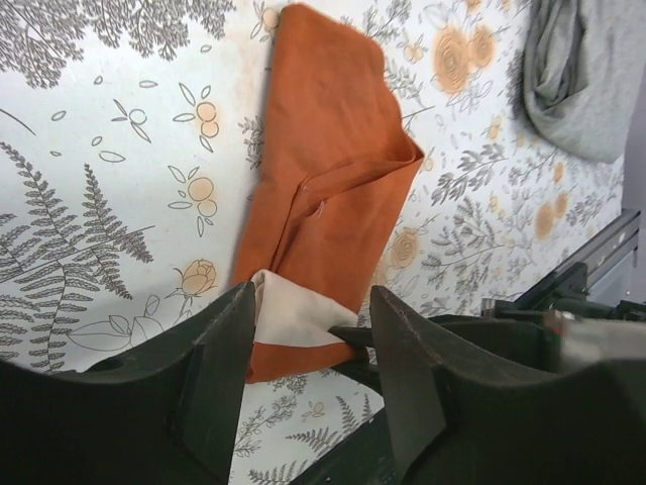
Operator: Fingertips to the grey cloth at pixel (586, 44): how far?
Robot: 332 millimeters.
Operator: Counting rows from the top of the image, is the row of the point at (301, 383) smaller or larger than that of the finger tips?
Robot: Larger.
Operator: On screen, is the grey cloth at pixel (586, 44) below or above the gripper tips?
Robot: Above.
